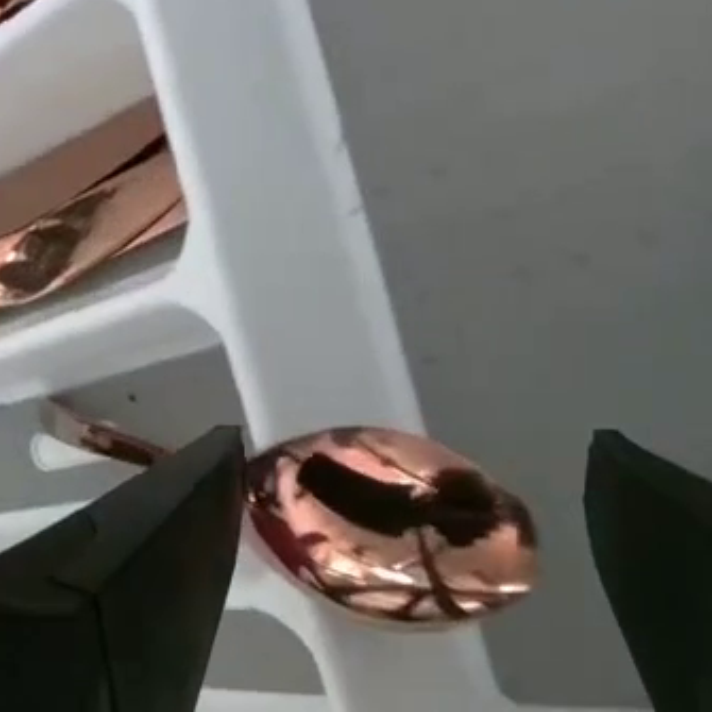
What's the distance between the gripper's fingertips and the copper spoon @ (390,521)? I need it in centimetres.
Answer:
1.3 centimetres.
